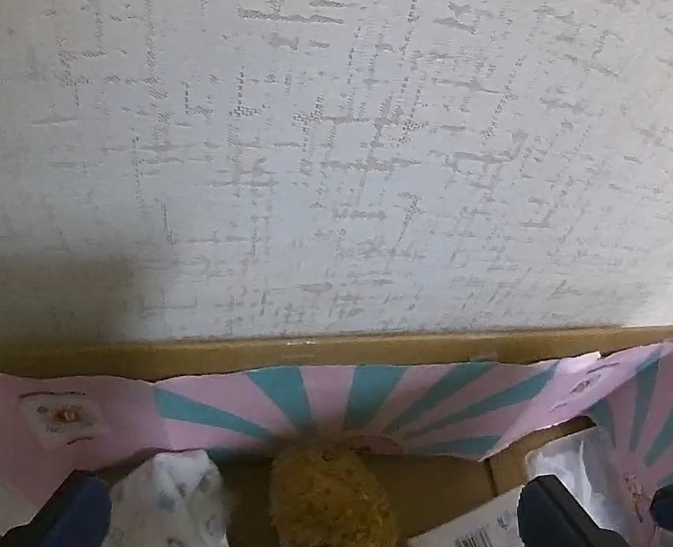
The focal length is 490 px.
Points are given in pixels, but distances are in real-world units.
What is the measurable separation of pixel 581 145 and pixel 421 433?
133mm

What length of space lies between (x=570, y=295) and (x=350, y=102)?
0.11 metres

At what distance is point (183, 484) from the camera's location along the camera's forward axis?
0.15 metres

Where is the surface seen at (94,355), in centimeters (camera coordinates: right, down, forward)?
(-7.9, 2.4, 14.2)

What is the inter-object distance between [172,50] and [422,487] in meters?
0.20

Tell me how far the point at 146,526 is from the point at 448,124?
155 mm

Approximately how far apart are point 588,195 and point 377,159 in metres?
0.06

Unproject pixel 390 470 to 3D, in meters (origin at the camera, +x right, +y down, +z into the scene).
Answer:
(0.026, 0.090, 0.209)

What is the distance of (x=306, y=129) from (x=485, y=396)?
0.12 m

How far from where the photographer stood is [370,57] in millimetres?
103

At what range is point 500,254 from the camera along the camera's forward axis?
14.9 centimetres

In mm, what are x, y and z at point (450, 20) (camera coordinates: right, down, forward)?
(25, -57, 95)

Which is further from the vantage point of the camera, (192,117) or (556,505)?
(192,117)

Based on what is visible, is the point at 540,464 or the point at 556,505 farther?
the point at 540,464

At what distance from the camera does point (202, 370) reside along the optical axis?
0.15 metres

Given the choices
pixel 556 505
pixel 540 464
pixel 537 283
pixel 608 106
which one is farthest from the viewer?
pixel 540 464

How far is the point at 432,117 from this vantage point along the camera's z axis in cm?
11.4

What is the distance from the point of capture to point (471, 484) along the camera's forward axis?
0.690 ft

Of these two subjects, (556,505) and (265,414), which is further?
(265,414)

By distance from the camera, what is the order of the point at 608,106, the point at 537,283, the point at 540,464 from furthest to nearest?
1. the point at 540,464
2. the point at 537,283
3. the point at 608,106

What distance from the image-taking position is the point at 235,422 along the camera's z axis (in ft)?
0.55

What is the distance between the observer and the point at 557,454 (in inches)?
8.62

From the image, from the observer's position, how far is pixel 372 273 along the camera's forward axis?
153 mm
